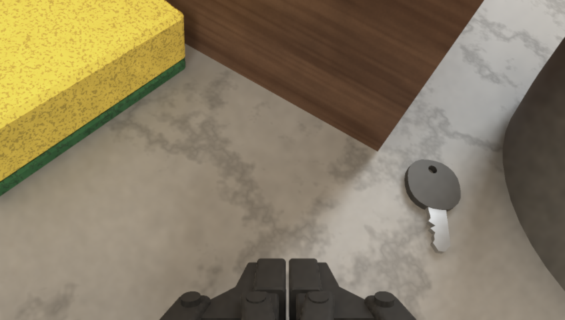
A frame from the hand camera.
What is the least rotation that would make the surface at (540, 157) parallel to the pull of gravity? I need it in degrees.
9 degrees

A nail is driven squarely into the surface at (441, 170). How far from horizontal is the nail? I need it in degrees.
90 degrees

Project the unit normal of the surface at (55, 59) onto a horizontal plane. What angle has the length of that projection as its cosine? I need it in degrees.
90 degrees

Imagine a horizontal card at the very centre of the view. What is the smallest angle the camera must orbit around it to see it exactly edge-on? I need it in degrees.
57 degrees

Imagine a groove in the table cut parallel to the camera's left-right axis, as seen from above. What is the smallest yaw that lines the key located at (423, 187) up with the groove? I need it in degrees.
84 degrees

